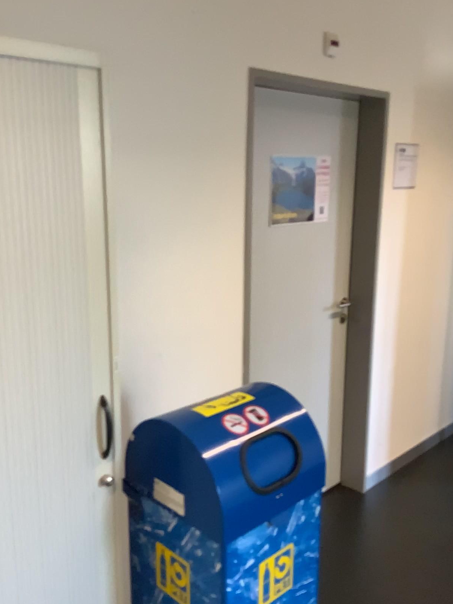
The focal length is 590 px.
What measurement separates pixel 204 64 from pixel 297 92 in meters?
0.66

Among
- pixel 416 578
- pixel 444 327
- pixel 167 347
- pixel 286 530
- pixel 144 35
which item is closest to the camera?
pixel 286 530

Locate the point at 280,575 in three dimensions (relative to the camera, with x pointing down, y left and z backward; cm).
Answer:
(69, -14, -151)

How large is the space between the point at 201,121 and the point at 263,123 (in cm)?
48

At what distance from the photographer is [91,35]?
1630 mm

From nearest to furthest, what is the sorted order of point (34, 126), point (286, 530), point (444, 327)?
point (34, 126) < point (286, 530) < point (444, 327)

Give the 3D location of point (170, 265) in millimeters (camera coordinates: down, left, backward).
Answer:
(-124, 188, -1993)

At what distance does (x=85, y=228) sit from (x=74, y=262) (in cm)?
8

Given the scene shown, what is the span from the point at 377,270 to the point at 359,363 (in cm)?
50

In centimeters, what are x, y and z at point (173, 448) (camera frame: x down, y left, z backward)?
(34, 12, -140)

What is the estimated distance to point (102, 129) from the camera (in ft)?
5.58

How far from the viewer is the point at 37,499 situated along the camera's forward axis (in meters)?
1.26

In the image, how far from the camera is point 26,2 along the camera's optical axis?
4.88 ft

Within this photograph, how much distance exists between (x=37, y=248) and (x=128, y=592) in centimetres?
97

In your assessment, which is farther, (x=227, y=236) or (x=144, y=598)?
(x=227, y=236)

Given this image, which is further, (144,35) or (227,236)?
(227,236)

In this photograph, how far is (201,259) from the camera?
210 cm

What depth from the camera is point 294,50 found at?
7.45 feet

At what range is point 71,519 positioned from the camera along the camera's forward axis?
1.33m

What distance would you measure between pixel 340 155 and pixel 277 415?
5.59 ft

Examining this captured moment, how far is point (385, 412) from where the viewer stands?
3.30m

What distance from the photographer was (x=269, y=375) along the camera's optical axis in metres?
2.72

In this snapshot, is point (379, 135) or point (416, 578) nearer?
point (416, 578)
